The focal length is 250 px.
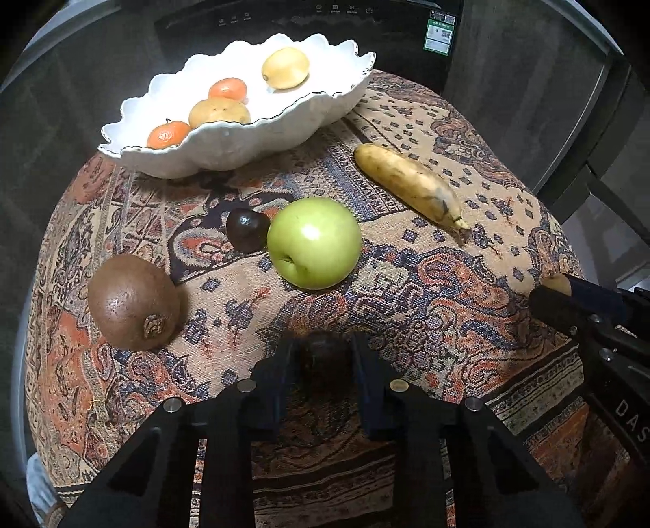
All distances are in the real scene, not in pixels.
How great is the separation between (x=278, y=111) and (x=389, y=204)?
0.537ft

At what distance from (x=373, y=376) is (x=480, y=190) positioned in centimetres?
18.1

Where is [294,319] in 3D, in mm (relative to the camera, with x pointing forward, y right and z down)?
(133, -15, 23)

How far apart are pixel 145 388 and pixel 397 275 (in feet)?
0.565

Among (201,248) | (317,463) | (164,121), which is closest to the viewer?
(317,463)

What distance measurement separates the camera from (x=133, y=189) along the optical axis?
19.2 centimetres

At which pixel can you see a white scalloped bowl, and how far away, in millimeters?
(228, 142), 128 millimeters

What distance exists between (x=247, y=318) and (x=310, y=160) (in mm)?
135

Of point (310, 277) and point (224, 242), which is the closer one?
point (310, 277)

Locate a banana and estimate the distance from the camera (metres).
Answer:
[410, 185], 0.147 metres

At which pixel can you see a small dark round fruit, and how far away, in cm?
(325,362), 10.6 cm

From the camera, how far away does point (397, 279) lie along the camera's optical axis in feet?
0.466

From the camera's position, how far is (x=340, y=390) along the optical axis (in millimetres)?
115

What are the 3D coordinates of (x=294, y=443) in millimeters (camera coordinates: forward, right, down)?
(104, -13, 83)

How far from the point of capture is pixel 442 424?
6.3cm

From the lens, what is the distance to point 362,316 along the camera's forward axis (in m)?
0.134

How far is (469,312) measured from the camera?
0.131 m

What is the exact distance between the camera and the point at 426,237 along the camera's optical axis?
0.504 feet

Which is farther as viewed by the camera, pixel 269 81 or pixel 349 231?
pixel 269 81

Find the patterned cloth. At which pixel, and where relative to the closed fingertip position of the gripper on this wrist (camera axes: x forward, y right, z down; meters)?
[427, 284], offset (0.010, 0.063, -0.030)

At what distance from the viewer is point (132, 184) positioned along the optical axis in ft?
0.640

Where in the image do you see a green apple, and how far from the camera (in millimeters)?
(315, 243), 112 millimeters

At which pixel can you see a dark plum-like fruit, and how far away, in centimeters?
[247, 234], 14.2 centimeters
